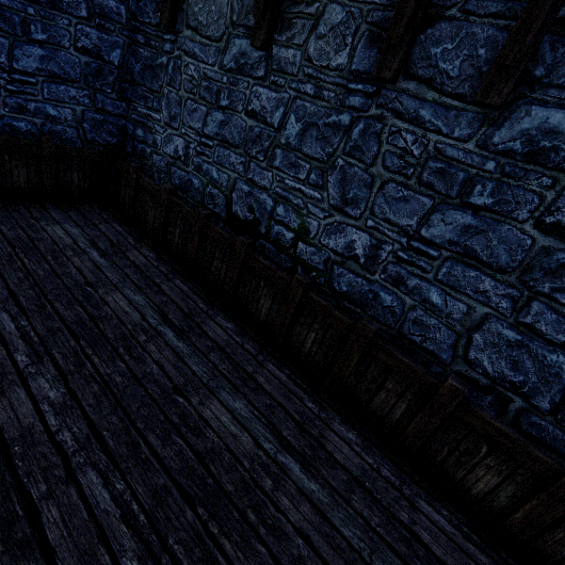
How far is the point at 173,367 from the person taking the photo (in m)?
3.19

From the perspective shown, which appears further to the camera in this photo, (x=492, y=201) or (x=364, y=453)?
(x=364, y=453)

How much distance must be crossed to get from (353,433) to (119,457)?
2.23 metres

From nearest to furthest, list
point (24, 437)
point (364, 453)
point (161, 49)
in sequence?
1. point (24, 437)
2. point (364, 453)
3. point (161, 49)

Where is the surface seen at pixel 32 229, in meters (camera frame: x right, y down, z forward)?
(-3.73, -0.79, 4.50)

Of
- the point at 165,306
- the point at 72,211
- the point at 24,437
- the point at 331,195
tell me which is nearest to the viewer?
the point at 24,437

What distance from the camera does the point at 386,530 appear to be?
2.48 metres

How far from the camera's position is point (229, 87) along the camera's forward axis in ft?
13.6

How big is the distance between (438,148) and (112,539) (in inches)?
154

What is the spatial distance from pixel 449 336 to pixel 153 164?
5.51 m

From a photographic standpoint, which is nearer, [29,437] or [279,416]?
[29,437]

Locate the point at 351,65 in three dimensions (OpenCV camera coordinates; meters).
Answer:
(0.71, -2.24, 3.12)

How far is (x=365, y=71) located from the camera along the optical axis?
304 centimetres

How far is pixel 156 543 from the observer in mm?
1946

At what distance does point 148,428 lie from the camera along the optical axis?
2.55 meters

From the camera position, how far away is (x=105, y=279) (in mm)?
4070

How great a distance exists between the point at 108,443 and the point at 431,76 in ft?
13.6

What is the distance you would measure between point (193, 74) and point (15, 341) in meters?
4.20

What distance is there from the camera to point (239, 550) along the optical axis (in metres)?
2.06

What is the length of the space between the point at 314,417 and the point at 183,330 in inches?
73.3

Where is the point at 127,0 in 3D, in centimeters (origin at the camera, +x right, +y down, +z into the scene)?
(-242, -441, 472)

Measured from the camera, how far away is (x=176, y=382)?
9.97 ft

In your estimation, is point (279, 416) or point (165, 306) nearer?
point (279, 416)
